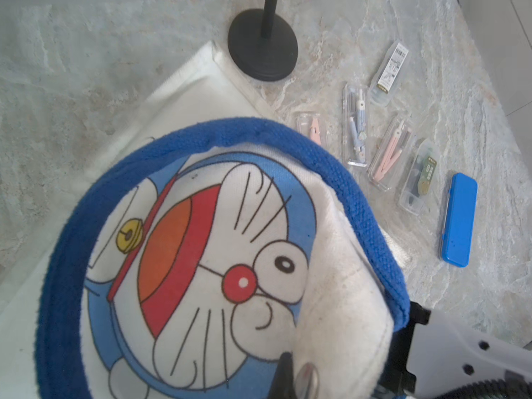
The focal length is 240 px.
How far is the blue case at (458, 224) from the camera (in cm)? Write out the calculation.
True span: about 15.7 cm
Opposite edges: (453, 264), (465, 175)
Span in the image = sqrt((465 - 453)^2 + (264 - 175)^2) = 90 px
Depth = focal length * true span / span in the image = 240 * 15.7 / 90 = 41.9 cm
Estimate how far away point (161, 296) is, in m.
0.129
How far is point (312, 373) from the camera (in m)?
0.078
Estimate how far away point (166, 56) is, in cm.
34.6
